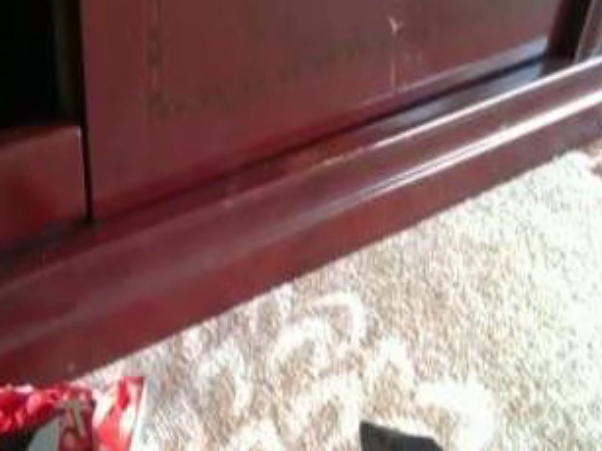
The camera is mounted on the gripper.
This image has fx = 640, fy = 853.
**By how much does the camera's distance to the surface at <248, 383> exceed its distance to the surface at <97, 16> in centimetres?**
7.8 centimetres

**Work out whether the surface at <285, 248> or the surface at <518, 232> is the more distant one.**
the surface at <518, 232>

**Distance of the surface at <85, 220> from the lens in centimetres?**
38.8 centimetres

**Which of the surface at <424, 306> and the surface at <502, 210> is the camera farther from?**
the surface at <502, 210>

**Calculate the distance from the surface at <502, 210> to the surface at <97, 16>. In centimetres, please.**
38.1 centimetres

